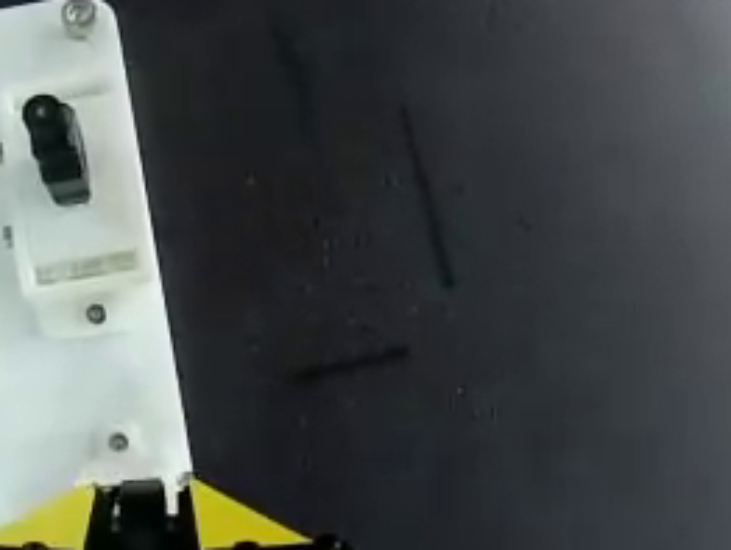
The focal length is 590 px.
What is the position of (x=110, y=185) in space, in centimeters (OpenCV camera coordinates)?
(-5.4, -2.0, 11.7)

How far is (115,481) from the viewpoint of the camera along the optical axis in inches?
4.96

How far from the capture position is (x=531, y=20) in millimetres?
210

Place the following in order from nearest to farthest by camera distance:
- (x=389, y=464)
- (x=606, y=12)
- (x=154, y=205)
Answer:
(x=154, y=205)
(x=389, y=464)
(x=606, y=12)

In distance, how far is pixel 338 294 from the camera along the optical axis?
0.167m

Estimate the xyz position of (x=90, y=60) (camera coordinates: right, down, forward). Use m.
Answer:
(-0.069, -0.058, 0.136)

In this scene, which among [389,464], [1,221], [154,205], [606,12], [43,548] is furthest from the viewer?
[606,12]

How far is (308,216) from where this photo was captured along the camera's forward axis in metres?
0.165

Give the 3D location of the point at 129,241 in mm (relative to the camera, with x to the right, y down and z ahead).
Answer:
(-50, -7, 118)

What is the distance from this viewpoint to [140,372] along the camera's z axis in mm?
135

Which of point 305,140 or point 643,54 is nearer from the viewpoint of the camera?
point 305,140

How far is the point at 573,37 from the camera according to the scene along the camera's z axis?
8.59 inches

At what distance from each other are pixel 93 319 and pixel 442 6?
0.507ft

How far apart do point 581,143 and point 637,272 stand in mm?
53

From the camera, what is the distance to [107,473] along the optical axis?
0.416 ft

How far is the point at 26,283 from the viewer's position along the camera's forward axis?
109 millimetres

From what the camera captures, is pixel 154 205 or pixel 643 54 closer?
pixel 154 205

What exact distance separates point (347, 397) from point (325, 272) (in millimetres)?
36

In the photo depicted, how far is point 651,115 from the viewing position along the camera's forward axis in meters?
0.233

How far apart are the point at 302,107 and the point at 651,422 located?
181 mm

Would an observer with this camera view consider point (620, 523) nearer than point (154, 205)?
No

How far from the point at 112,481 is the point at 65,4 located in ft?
0.405

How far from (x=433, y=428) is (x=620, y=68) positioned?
16.9 cm
